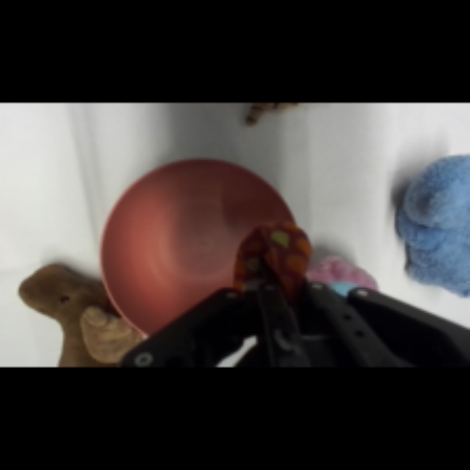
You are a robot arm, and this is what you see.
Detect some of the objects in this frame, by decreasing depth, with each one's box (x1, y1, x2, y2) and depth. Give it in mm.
red bowl: [101, 159, 294, 336]; 271 mm
pink plush toy: [306, 256, 378, 294]; 246 mm
brown plush toy: [19, 264, 143, 367]; 235 mm
blue plush toy: [397, 155, 470, 298]; 234 mm

